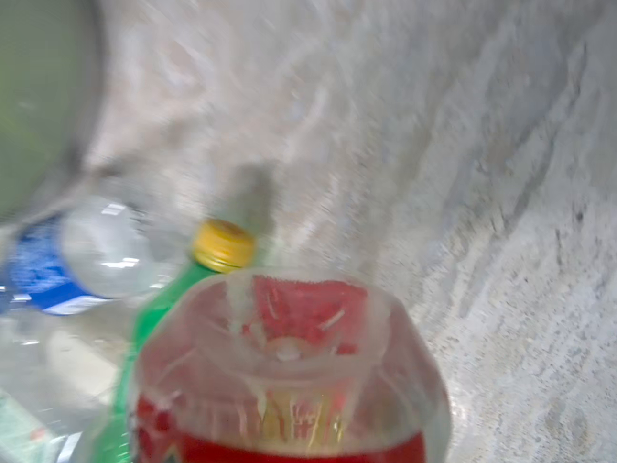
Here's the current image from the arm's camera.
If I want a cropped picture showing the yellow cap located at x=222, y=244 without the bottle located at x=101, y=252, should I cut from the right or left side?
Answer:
left
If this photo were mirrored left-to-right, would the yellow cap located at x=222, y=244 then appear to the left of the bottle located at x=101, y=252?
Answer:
yes
